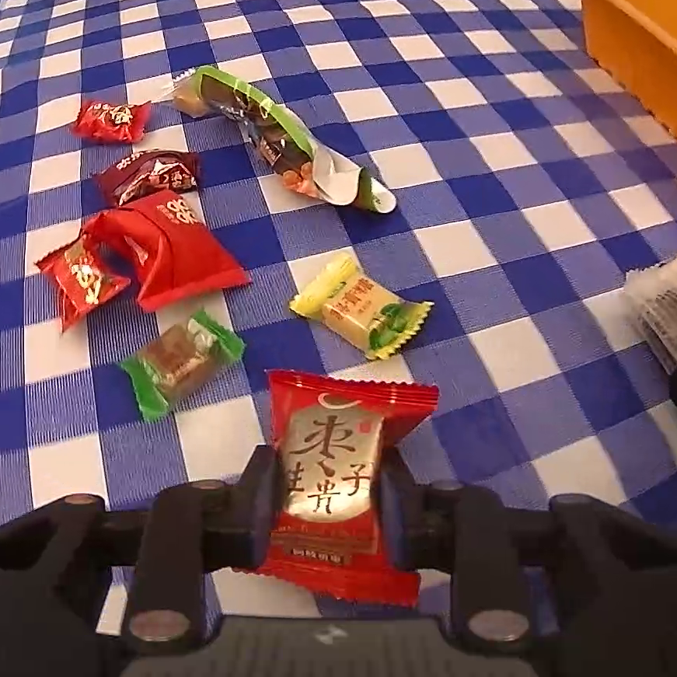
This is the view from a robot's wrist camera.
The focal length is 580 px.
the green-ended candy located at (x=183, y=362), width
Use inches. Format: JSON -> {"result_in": 0.9}
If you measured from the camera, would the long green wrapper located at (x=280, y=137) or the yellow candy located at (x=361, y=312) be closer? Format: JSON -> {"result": "yellow candy"}
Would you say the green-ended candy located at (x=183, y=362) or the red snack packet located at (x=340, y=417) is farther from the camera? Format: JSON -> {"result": "green-ended candy"}
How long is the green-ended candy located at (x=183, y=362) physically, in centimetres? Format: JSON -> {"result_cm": 4.0}
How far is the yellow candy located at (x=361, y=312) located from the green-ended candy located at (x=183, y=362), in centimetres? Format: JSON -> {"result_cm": 6.5}
